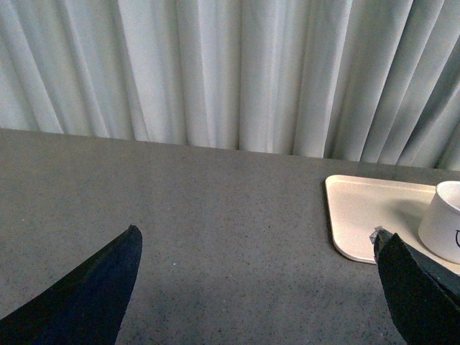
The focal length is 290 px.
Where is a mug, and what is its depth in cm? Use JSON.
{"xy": [445, 223], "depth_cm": 37.9}
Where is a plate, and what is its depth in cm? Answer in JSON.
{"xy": [367, 208], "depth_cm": 50.9}
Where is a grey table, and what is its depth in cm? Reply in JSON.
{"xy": [180, 215], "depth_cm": 48.3}
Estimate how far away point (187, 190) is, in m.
0.554
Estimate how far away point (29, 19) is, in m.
0.600
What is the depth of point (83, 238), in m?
0.432
